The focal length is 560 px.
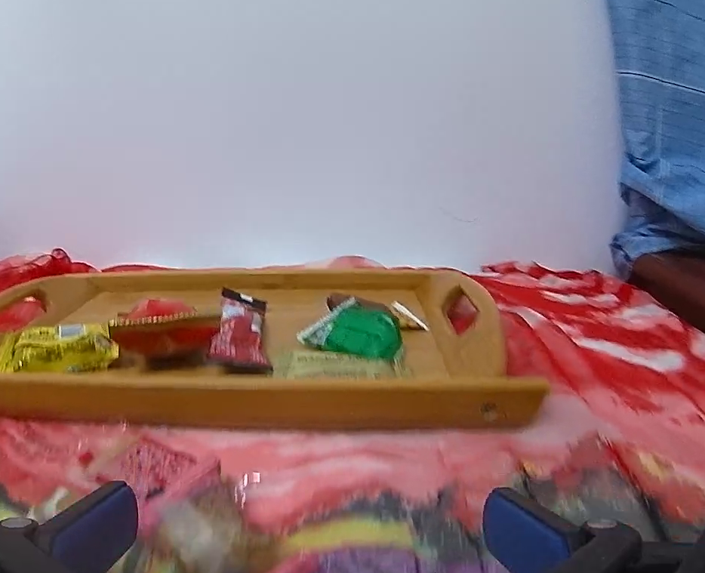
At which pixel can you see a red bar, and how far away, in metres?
[236,340], 0.333 metres

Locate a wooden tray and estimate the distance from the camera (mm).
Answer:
[228, 403], 268 mm

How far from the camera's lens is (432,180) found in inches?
28.51

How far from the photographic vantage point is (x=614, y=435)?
0.845 feet

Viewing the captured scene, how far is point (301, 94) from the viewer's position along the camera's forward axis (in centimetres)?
69.3

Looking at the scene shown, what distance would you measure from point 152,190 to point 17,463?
1.762 ft

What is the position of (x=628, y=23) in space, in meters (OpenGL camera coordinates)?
(0.357, 0.347, -0.608)

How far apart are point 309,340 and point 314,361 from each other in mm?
46

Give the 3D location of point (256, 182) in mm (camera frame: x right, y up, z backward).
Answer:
(-123, 137, -719)

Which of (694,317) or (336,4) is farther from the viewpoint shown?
(336,4)

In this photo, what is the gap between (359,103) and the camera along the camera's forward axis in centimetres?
69.8

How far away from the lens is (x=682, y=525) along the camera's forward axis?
0.193 m

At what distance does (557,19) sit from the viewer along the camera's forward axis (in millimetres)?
669

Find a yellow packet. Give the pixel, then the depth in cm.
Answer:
(54, 348), 31.0 cm

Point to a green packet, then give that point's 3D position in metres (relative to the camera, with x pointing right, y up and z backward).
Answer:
[361, 334], at (0.005, -0.029, -0.340)

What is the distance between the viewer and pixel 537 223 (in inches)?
29.10

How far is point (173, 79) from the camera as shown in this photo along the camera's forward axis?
2.235 feet

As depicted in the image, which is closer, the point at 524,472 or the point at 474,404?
the point at 524,472

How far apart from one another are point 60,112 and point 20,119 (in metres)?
0.069

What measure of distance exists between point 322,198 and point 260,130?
120 mm
